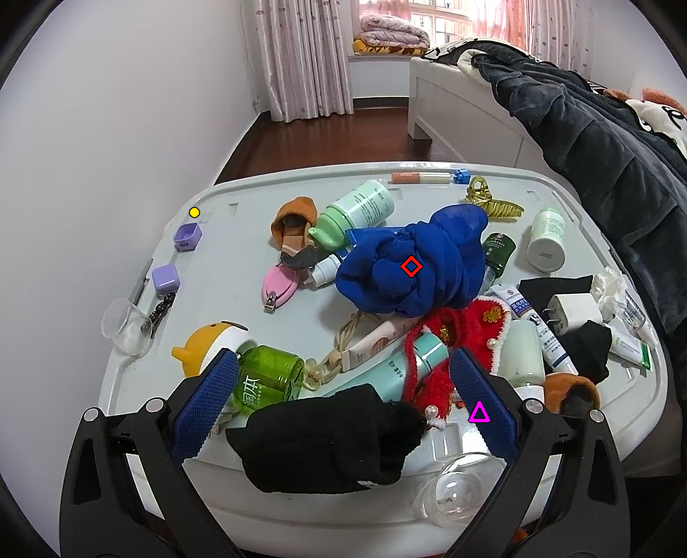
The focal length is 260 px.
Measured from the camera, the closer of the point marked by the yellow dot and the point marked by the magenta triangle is the point marked by the magenta triangle.
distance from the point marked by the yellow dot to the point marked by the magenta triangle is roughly 41.6 cm
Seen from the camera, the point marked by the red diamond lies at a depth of 17.0 cm.
